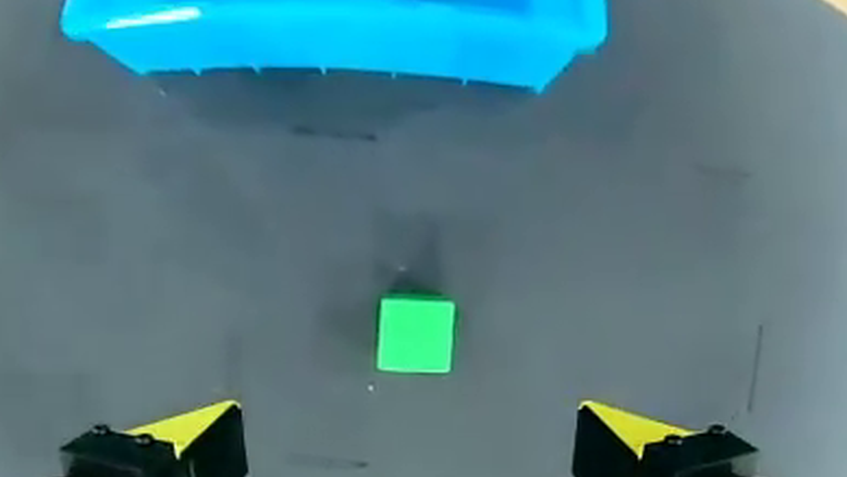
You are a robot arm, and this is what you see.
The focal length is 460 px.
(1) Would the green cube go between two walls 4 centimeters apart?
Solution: yes
